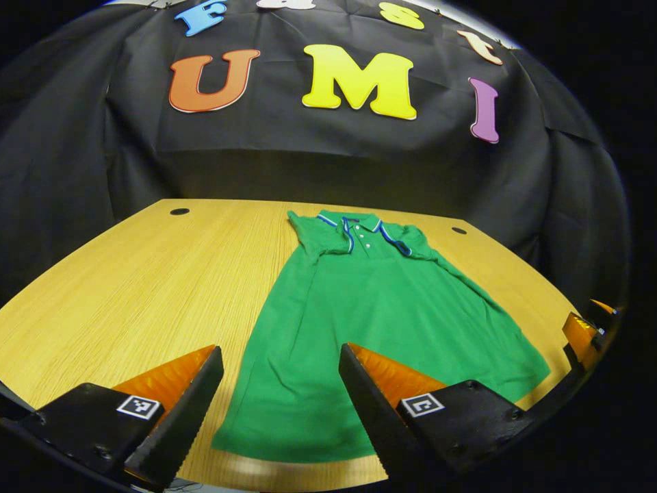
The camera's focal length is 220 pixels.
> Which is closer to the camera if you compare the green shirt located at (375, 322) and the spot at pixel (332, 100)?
That would be the green shirt located at (375, 322).
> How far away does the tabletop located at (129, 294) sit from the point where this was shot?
183 millimeters or so.
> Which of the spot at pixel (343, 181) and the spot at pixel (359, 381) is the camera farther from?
The spot at pixel (343, 181) is the more distant one.
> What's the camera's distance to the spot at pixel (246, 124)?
The depth is 484 millimeters.
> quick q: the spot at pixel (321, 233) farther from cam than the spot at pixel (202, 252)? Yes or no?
Yes.
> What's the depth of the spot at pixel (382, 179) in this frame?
Looks like 608 millimeters.
